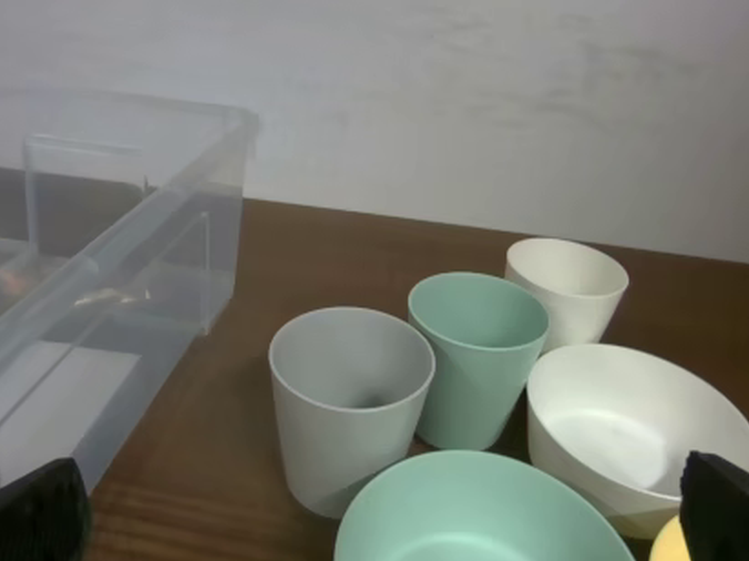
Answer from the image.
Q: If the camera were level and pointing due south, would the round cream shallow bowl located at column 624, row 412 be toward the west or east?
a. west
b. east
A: a.
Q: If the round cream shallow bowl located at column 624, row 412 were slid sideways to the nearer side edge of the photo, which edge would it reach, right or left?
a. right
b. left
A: a.
